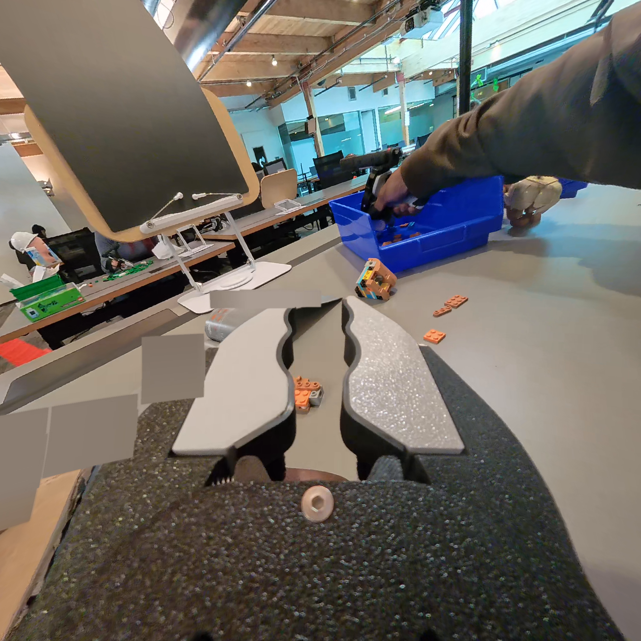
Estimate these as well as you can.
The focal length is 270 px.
> checking depth order, the bin at column 451, row 239 or the grey table at column 520, row 381 nearer the camera?
A. the grey table
B. the bin
A
> Roughly how much farther back than the spot at pixel column 170, row 460 is the spot at pixel column 117, row 360?
A. 7.8 inches
B. 4.3 inches
C. 14.1 inches
C
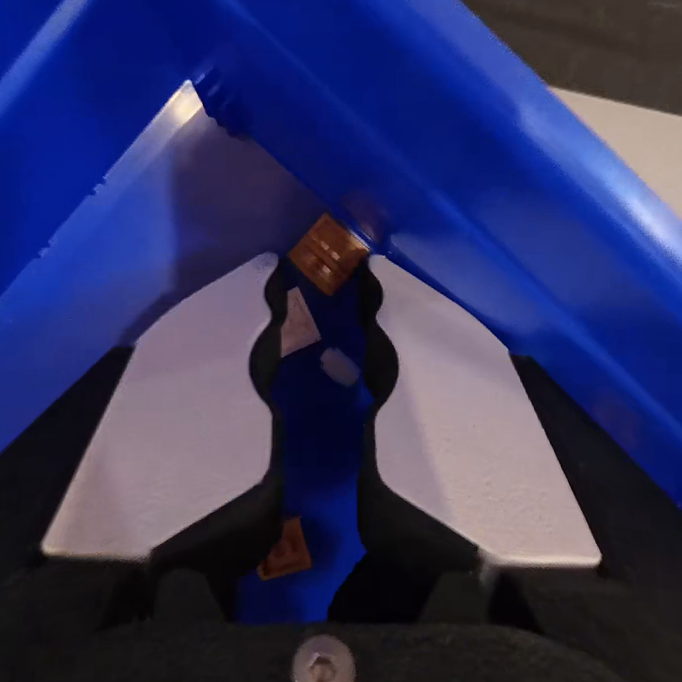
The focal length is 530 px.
> checking depth order, the blue bin at column 32, row 3 or the brown brick at column 325, row 255 nearer the camera?
A. the blue bin
B. the brown brick
A
> Roughly how much farther back than the spot at pixel column 363, row 69 is the spot at pixel column 445, row 231?
A. 1.1 inches
B. 0.5 inches
C. 0.2 inches
D. 0.1 inches
A
